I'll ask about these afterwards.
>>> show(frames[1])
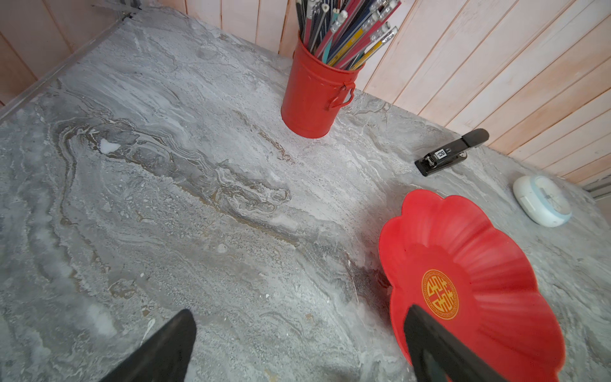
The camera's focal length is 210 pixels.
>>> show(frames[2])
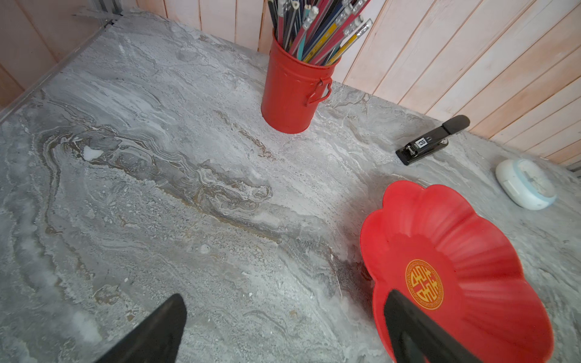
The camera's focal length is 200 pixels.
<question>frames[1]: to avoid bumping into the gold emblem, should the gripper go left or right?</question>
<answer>Left.</answer>
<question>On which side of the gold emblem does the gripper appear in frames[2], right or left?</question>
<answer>Left.</answer>
